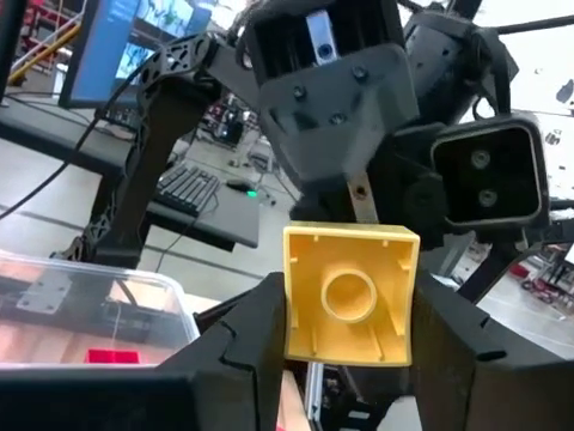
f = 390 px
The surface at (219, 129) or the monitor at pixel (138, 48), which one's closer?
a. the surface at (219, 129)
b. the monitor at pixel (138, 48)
b
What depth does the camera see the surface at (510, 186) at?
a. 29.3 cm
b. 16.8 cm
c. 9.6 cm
b
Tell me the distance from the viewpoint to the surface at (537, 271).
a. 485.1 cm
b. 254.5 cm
a
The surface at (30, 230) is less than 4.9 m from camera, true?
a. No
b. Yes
b
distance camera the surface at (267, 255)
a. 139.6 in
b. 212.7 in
a
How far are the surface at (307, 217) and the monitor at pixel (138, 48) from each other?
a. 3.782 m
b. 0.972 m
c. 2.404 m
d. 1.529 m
b
